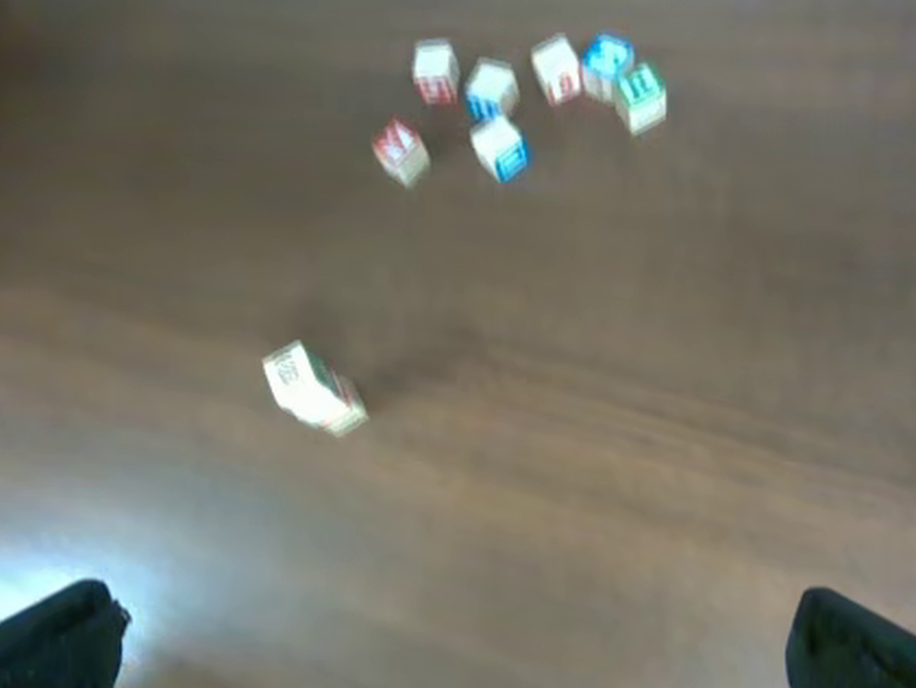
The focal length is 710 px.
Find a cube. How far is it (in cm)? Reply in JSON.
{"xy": [503, 151], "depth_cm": 54.6}
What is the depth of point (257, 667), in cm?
50.8
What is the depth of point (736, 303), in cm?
49.5
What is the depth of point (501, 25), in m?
0.620
